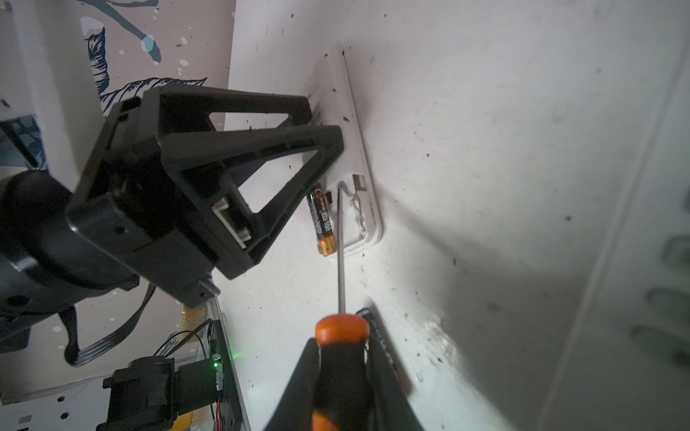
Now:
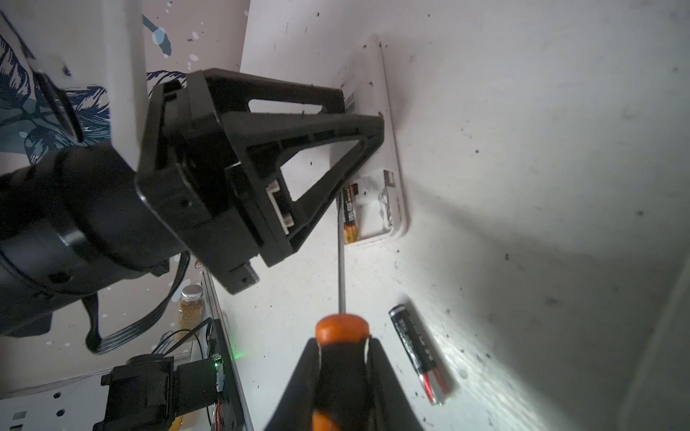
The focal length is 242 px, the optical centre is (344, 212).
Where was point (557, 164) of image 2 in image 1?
[496, 168]
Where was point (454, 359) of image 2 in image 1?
[411, 363]
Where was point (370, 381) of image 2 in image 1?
on the gripper
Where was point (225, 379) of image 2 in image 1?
[224, 379]
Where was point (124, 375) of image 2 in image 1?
[125, 378]
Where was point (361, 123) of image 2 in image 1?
[314, 133]
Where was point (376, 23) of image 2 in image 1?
[341, 24]
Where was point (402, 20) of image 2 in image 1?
[363, 20]
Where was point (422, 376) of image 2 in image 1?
hidden
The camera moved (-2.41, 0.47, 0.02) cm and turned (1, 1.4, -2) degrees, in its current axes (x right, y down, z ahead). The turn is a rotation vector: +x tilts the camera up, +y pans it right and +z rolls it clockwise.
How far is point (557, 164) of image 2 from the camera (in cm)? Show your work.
In image 1: (496, 168)
Lens distortion: small
With the camera's turn undone = (496, 168) rotated by (-1, -1.4, 2) degrees = (489, 178)
Disparity in x = 489 - 557 = -68 px
Pixels from centre = 489 - 344 = 145 px
Depth = (focal length * move right - pixels from centre * move ahead) / disparity = (242 * (-2.41) - 145 * 0.02) / (-68) = (-583.22 - 2.9) / (-68) = -586.12 / (-68) = 8.6 cm
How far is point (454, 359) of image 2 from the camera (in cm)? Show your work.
In image 1: (411, 363)
Lens distortion: small, but non-square pixels can throw off triangulation
Estimated depth ~ 11.2 cm
